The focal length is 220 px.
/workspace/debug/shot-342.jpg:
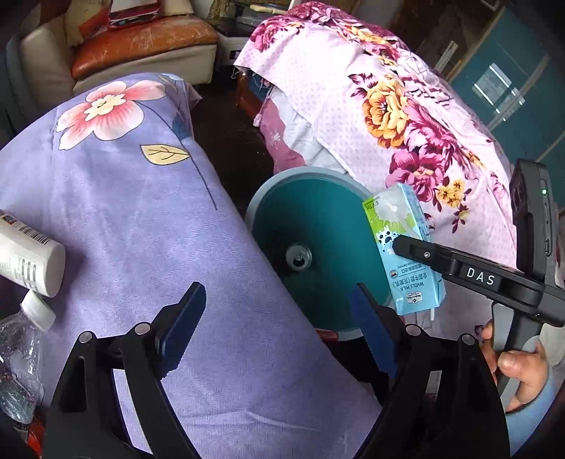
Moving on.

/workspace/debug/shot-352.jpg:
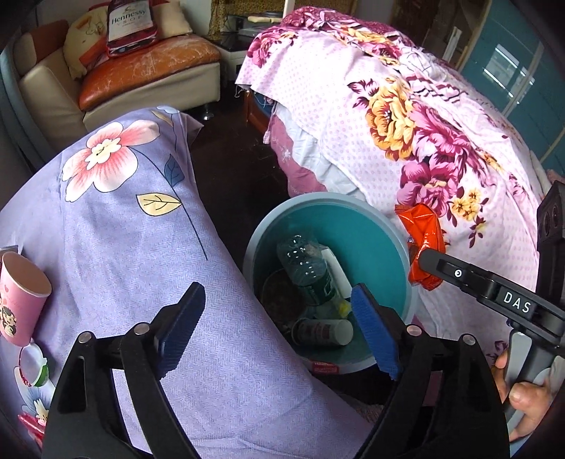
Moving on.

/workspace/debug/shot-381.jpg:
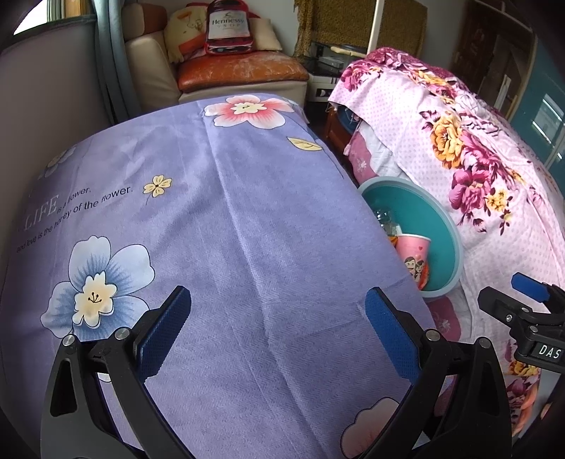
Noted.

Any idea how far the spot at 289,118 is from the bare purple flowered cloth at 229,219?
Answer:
approx. 8.6 in
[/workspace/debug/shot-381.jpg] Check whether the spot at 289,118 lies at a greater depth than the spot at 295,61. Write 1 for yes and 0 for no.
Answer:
0
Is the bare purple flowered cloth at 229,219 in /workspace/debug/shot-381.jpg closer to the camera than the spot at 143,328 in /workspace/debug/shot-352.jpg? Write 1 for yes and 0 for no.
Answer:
0
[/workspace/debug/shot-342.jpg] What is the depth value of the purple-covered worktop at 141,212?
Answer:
approx. 6.0 in
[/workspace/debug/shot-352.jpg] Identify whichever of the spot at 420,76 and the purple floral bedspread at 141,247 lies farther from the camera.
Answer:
the spot at 420,76
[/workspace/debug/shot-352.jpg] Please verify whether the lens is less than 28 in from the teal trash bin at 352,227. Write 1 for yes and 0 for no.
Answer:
1
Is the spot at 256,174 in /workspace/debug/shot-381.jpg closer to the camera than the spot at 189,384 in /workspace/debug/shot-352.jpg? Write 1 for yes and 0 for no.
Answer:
0
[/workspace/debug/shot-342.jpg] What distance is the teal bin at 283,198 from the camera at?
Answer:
approx. 12.2 in
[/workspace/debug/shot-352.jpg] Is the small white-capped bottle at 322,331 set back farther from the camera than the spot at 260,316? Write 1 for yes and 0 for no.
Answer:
1
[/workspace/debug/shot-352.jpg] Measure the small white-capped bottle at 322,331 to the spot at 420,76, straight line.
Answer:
approx. 20.0 in
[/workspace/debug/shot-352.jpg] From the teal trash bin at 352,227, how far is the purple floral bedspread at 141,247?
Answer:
approx. 11.5 in
